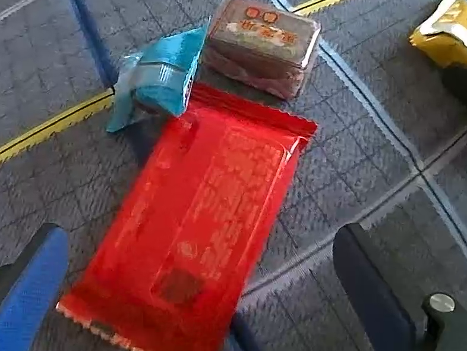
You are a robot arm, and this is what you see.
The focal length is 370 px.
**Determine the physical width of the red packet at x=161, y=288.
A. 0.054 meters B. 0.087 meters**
A.

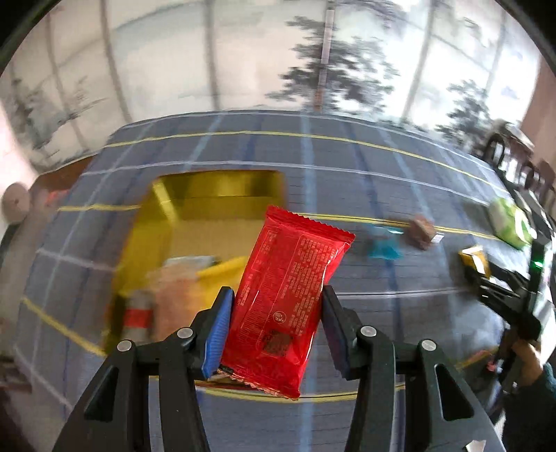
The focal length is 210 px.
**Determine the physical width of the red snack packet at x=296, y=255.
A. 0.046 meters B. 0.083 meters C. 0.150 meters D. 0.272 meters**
A.

